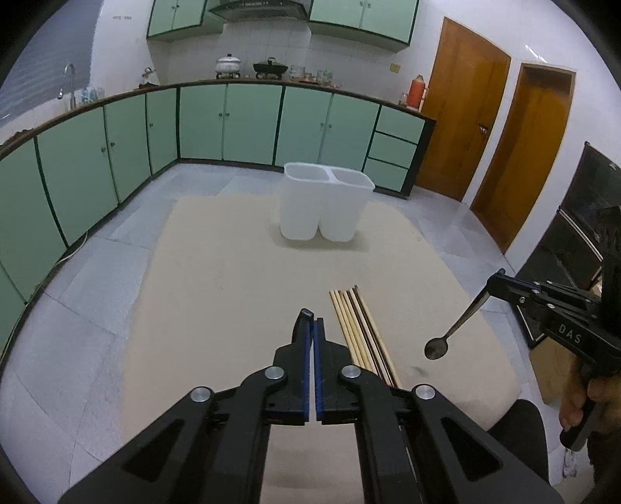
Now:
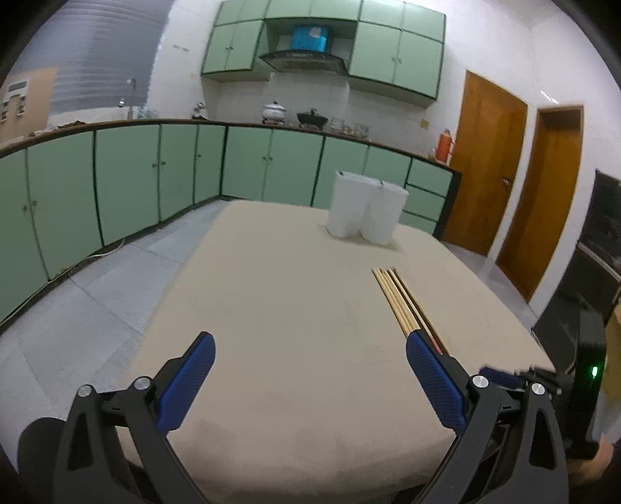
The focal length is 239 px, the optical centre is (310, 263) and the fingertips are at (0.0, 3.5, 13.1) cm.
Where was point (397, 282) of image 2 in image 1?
[356, 306]
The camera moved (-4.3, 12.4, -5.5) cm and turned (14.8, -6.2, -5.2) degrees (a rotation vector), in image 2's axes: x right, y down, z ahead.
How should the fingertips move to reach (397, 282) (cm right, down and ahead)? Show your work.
In image 1: (356, 306)
Lens distortion: small
Without the rotation = (356, 306) rotated by (-14.8, 6.2, 5.2) degrees = (381, 383)
Shift in y = 383 − 282 = 101 px
Pixels from centre = 383 − 263 = 120 px
Depth = (focal length × move down − pixels from centre × move ahead) / shift = (239 × 12.4 − 120 × (-5.5)) / 101 = (2963.6 − (-660)) / 101 = 3623.6 / 101 = 35.9 cm
Right of the camera ≈ 13.8 cm
Down from the camera ≈ 3.0 cm
Offset = (right, down, depth) − fingertips = (13.8, 3.0, 35.9) − (0.0, 3.5, 13.1) = (13.8, -0.5, 22.8) cm
Between the fingers? no
